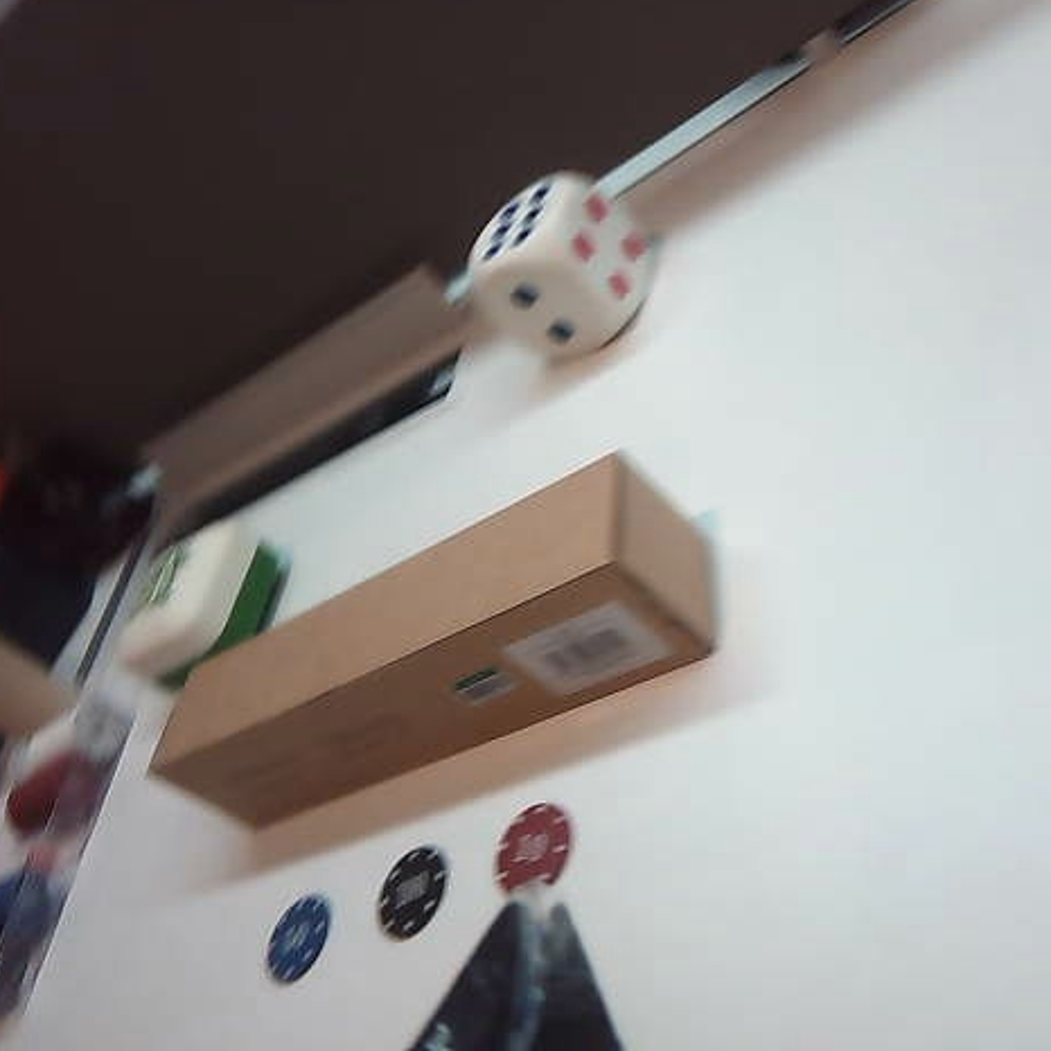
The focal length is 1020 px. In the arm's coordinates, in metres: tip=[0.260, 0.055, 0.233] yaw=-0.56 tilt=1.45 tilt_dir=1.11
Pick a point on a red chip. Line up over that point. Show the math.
Red chip: at (535, 846)
Going straight down, the gripper lands: below the picture
Gap right in the picture ≈ -0.198 m
Gap up in the picture ≈ 0.172 m
Picture right, in the arm's axes = (cos(yaw), sin(yaw)) = (cos(-0.56), sin(-0.56)) = (0.847, -0.531)
Picture up, in the arm's axes = (-sin(yaw), cos(yaw)) = (0.531, 0.847)
Move = gap right * picture right + gap up * picture up = -0.198 * (0.847, -0.531) + 0.172 * (0.531, 0.847) = (-0.076, 0.251) m
Goal = tip + move = (0.260, 0.055) + (-0.076, 0.251) = (0.184, 0.306) m
Distance to move = sqrt((-0.076)^2 + 0.251^2) = 0.262 m
Lined up already (within 0.02 m)? 0.262 >= 0.02, so no
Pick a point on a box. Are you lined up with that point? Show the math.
Box: at (576, 594)
Going straight down, the gripper lands: below the picture
Gap right in the picture ≈ -0.131 m
Gap up in the picture ≈ 0.226 m
Picture right, in the arm's axes = (cos(yaw), sin(yaw)) = (cos(-0.56), sin(-0.56)) = (0.847, -0.531)
Picture up, in the arm's axes = (-sin(yaw), cos(yaw)) = (0.531, 0.847)
Move = gap right * picture right + gap up * picture up = -0.131 * (0.847, -0.531) + 0.226 * (0.531, 0.847) = (0.009, 0.261) m
Goal = tip + move = (0.260, 0.055) + (0.009, 0.261) = (0.269, 0.316) m
Distance to move = sqrt(0.009^2 + 0.261^2) = 0.261 m
Lined up (within 0.02 m)? 0.261 >= 0.02, so no
